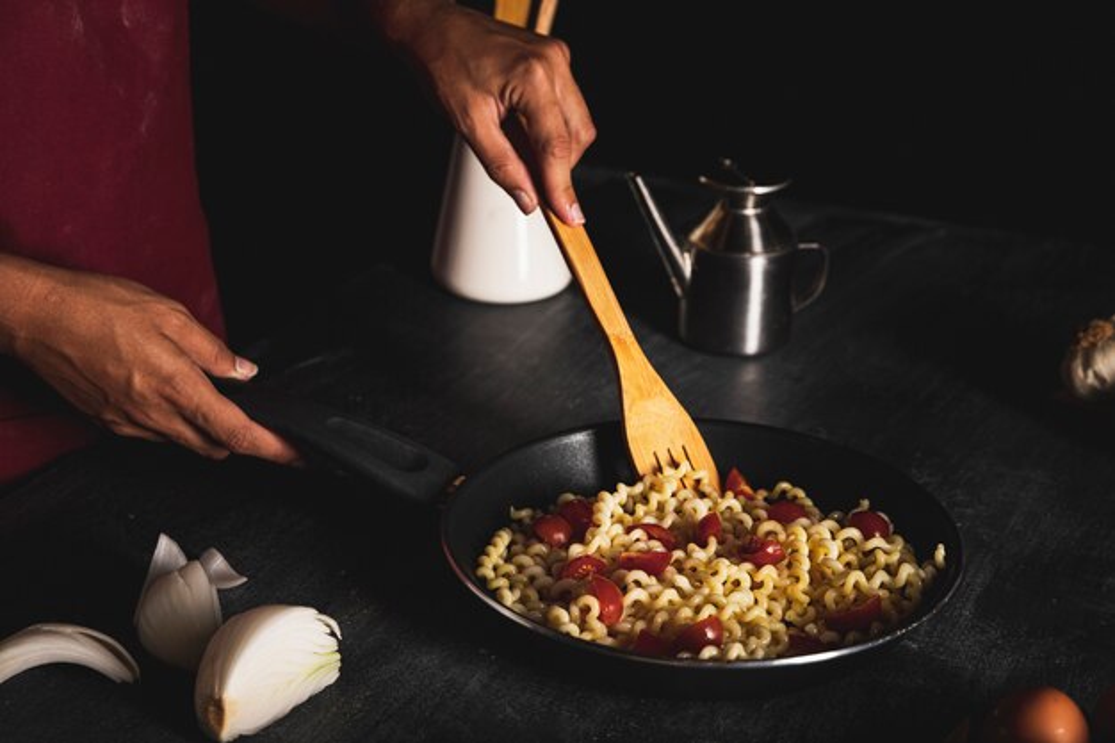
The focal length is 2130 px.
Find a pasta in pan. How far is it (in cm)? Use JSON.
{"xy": [708, 571], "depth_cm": 104.1}
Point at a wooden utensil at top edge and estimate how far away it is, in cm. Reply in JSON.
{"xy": [633, 367], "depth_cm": 115.4}
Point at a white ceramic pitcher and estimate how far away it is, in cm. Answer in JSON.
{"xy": [492, 239], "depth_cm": 137.3}
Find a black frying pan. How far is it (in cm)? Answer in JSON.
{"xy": [602, 471], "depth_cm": 114.1}
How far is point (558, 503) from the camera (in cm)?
111.3
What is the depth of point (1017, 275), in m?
1.456
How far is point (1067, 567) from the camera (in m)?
1.101
